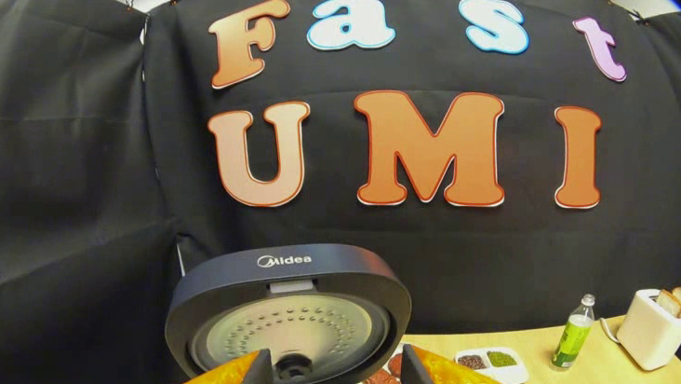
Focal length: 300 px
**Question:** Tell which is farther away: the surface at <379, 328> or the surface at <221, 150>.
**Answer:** The surface at <221, 150>.

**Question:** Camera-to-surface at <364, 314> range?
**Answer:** 10.0 in.

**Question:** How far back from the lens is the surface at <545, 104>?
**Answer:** 22.7 in.

